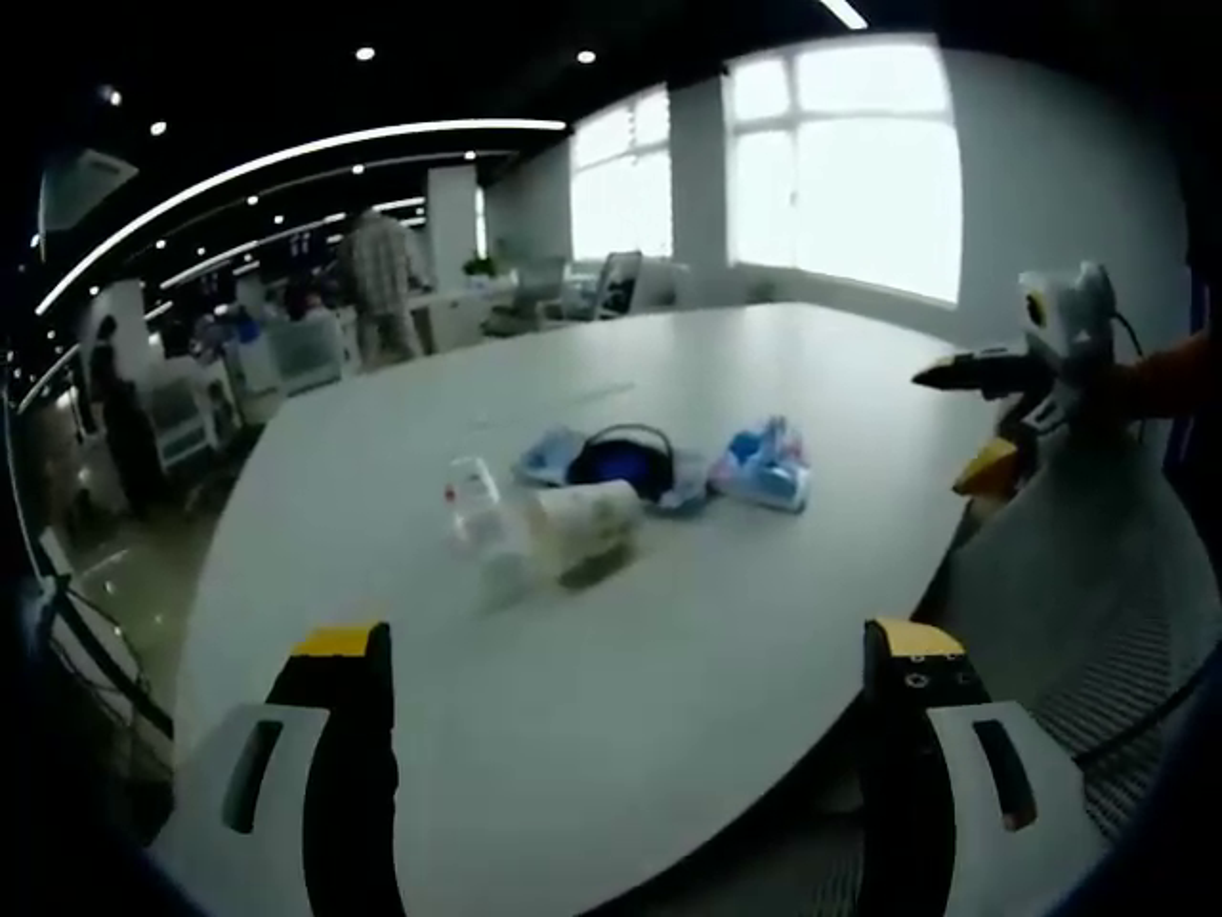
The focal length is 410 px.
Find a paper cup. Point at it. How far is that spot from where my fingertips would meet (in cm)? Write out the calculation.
Where the fingertips would meet: at (618, 610), depth ≈ 12.4 cm
Paper cup: at (579, 524), depth ≈ 29.9 cm
Forward = object depth - fingertip depth = 29.9 - 12.4 = 17.5 cm
Right of the fingertips ≈ -3.2 cm
Down from the fingertips ≈ 0.2 cm
Distance = √(forward² + right² + down²) = √(17.5² + (-3.2)² + 0.2²) = 17.8 cm
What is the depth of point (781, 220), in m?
2.332
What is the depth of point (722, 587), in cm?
30.3
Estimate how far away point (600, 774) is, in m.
0.173
